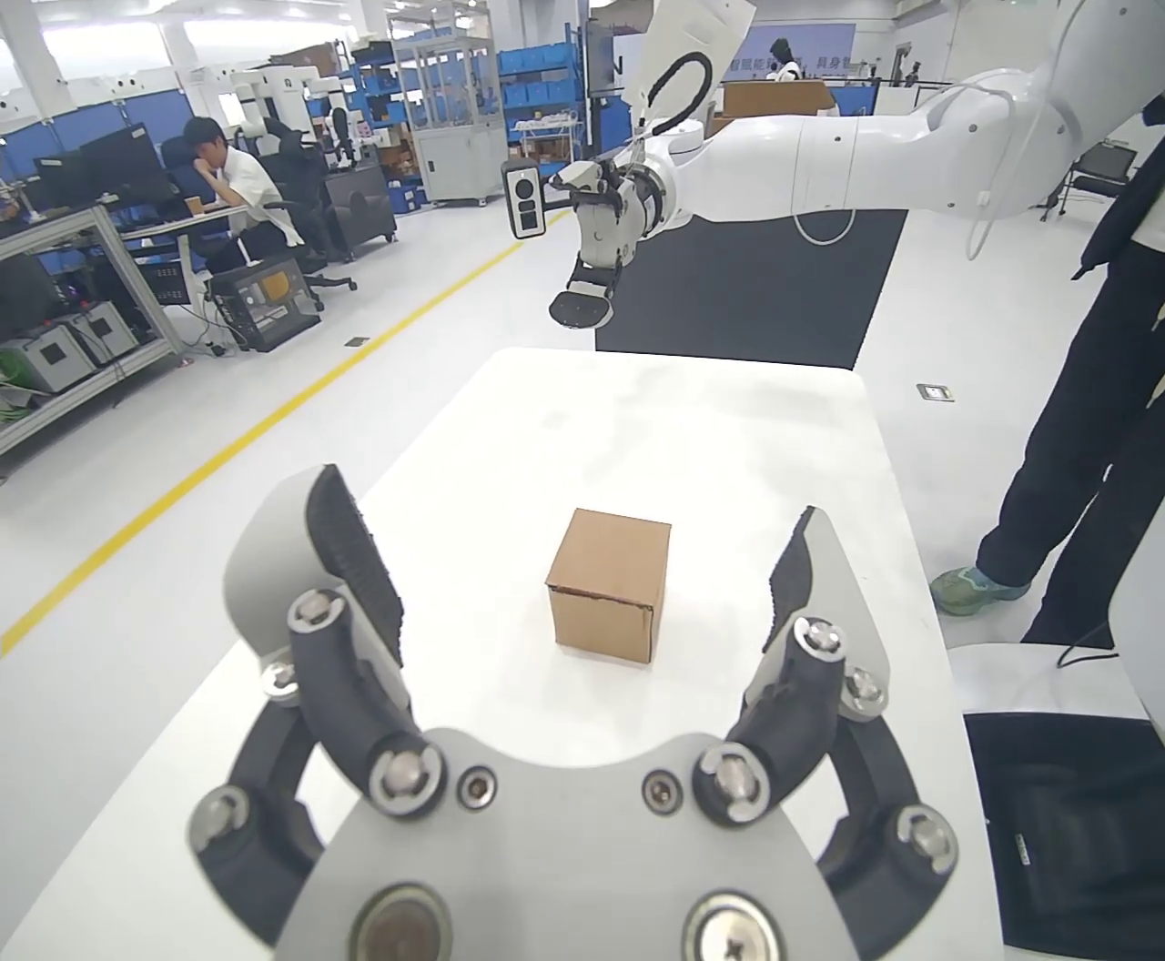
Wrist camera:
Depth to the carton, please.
31.4 cm

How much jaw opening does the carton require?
8.4 cm

